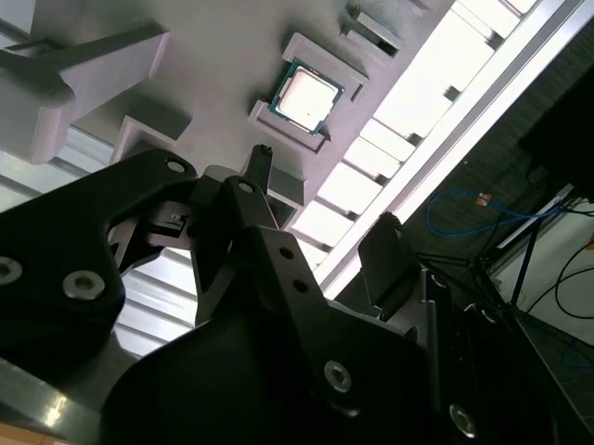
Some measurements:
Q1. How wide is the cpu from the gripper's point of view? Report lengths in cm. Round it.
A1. approx. 4 cm

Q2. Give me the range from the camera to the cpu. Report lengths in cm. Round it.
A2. approx. 24 cm

